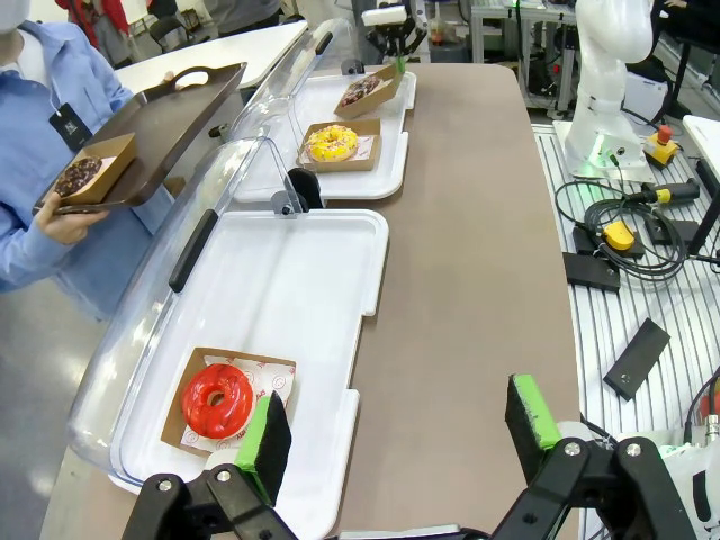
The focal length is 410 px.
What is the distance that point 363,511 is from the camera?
0.37 m

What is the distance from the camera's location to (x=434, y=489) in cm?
38.1

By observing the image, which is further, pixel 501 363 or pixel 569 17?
pixel 569 17

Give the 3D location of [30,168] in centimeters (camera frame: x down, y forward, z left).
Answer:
(-18.6, 51.8, 53.9)

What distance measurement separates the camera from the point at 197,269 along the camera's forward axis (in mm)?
568

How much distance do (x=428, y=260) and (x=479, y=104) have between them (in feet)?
1.70

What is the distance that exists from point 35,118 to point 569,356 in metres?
0.90

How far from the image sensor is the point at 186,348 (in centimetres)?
49.0

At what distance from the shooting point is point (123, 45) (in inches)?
119.82

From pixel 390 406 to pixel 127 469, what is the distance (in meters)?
0.31

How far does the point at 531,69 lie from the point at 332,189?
8.697 ft

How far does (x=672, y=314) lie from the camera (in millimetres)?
638

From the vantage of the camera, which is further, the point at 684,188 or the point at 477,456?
the point at 684,188

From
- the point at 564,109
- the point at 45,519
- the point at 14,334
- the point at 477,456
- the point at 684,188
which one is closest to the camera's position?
the point at 477,456

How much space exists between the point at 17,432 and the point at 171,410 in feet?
5.61

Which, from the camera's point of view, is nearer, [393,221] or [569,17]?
[393,221]

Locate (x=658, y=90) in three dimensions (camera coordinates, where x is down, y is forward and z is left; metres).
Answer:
(-1.088, 1.697, -1.777)

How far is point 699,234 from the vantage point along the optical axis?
0.62 m

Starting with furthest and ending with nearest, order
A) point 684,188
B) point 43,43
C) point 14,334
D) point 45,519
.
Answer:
point 14,334
point 45,519
point 684,188
point 43,43

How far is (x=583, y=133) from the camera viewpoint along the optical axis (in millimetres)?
829

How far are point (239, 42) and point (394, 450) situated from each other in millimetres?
1633

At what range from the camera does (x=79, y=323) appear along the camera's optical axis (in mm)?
1648

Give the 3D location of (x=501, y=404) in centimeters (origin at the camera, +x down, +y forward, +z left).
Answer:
(14.5, 43.5, -17.3)
